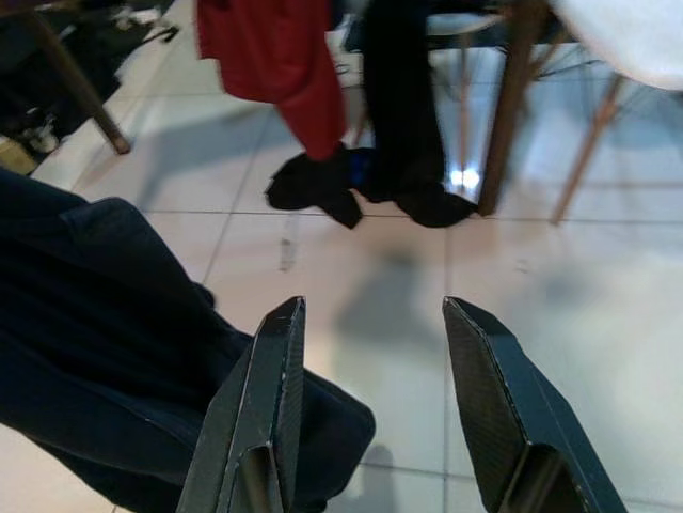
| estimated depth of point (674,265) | 843 mm. |
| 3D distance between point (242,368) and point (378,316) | 810 mm. |
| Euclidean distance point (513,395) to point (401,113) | 879 mm. |
